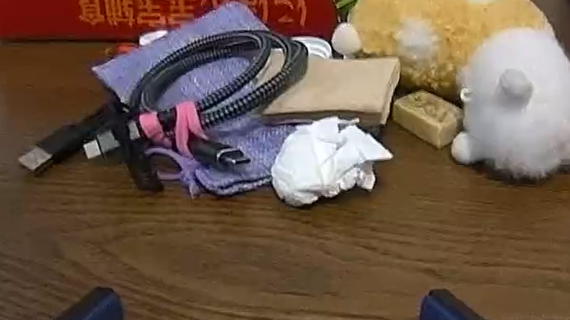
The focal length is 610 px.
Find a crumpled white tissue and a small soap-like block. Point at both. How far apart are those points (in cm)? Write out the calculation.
Crumpled white tissue: at (326, 162), depth ≈ 22.7 cm
Small soap-like block: at (426, 117), depth ≈ 27.3 cm
Gap across the image ≈ 5.3 cm
Depth gap = 27.3 − 22.7 = 4.6 cm
Distance = √(gap across the image² + depth gap²) = √(5.3² + 4.6²) = 7.0 cm
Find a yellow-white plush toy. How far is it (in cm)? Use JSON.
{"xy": [486, 64], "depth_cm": 24.6}
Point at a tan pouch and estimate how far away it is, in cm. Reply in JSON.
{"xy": [338, 89], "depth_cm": 26.4}
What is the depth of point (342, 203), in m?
0.237
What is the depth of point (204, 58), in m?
0.314
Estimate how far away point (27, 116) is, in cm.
30.8
